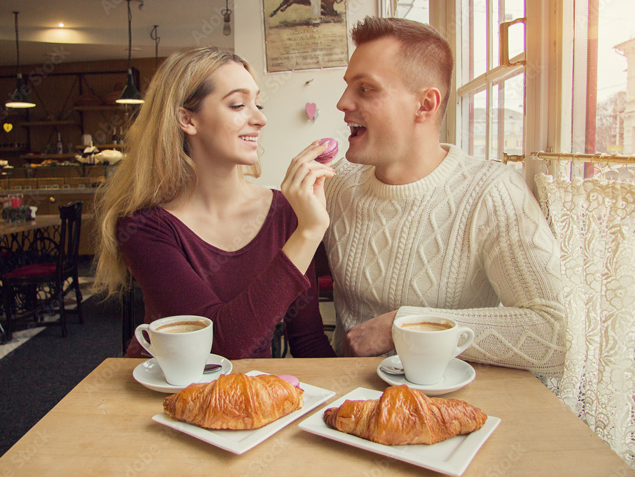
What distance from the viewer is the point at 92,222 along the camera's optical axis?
6.05 meters

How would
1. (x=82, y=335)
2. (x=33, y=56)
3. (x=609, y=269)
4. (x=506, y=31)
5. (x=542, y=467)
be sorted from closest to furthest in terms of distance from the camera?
(x=542, y=467), (x=609, y=269), (x=506, y=31), (x=82, y=335), (x=33, y=56)

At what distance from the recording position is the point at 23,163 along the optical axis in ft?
31.3

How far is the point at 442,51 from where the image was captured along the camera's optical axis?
4.48ft

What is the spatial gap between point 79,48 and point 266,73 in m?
5.98

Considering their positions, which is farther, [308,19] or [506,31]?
[308,19]

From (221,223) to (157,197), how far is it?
21 centimetres

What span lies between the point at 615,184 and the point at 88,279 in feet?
19.3

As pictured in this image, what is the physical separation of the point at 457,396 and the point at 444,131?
5.95 ft

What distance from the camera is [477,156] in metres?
2.04

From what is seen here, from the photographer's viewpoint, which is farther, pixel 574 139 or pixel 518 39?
pixel 518 39

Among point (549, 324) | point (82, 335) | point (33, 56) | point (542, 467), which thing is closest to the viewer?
point (542, 467)

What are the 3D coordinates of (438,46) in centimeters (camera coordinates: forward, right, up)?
(135, 32, 51)

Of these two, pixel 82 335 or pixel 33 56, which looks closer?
pixel 82 335

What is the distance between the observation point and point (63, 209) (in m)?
3.92

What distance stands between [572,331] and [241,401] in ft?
2.16

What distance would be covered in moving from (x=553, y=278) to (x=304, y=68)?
118 inches

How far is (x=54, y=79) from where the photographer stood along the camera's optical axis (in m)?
9.24

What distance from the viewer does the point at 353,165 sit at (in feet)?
5.24

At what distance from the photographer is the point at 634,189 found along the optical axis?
759 mm

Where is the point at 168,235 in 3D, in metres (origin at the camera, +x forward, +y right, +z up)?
(1.38, -0.41, 0.01)

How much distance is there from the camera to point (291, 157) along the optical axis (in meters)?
3.74

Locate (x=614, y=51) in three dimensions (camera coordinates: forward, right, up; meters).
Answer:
(1.03, 0.60, 0.38)
